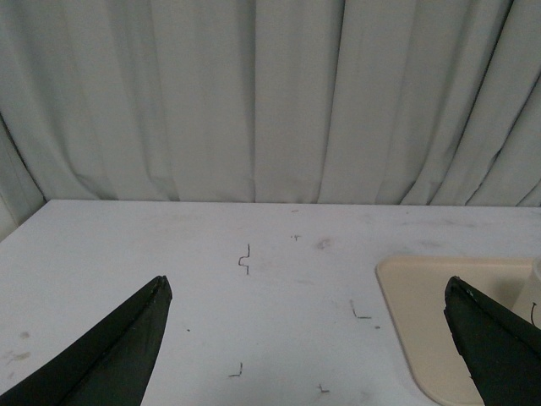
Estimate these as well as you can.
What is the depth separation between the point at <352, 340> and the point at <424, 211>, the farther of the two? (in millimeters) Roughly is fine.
approximately 247 millimeters
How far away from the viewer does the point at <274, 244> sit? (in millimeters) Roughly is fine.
approximately 541 millimeters
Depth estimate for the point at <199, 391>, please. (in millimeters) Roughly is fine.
approximately 334 millimeters
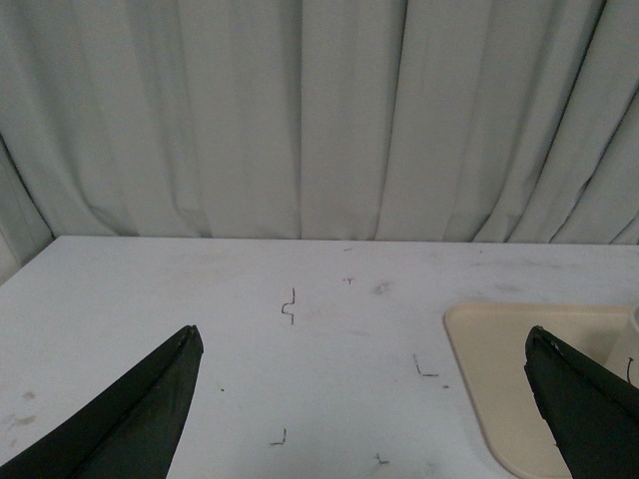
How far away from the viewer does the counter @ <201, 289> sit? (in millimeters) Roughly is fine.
approximately 533 millimeters
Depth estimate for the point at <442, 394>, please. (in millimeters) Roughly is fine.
approximately 394 millimeters
